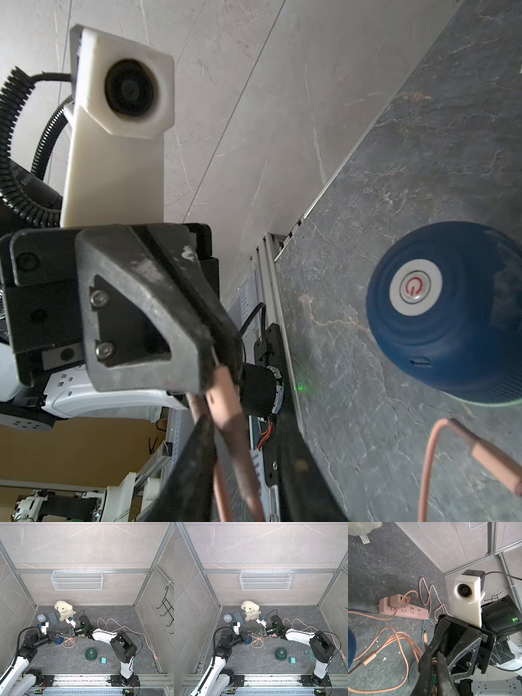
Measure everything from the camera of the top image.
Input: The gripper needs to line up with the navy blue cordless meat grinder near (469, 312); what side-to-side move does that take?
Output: 0.098 m to the right
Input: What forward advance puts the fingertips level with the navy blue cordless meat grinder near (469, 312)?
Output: 0.045 m
